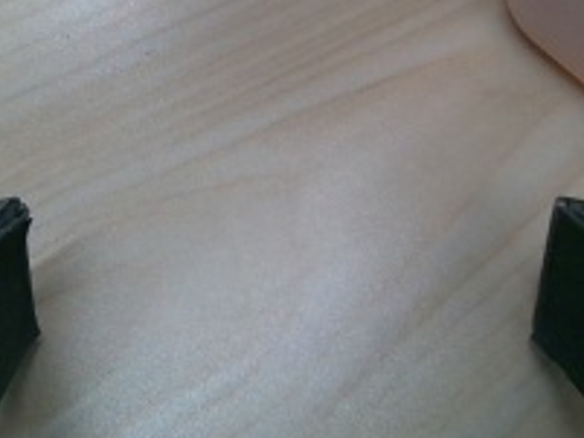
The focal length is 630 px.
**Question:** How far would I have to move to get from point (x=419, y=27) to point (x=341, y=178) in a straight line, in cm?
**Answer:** 4.2 centimeters

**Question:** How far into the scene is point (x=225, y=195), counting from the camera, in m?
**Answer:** 0.114 meters or so.

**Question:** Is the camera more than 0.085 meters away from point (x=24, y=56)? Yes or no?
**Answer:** yes

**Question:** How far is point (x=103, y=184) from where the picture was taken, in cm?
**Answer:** Roughly 11.2 centimeters.

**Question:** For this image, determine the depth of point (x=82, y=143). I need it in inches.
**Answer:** Close to 4.5 inches.

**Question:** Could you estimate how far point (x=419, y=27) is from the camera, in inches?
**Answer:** About 5.4 inches.

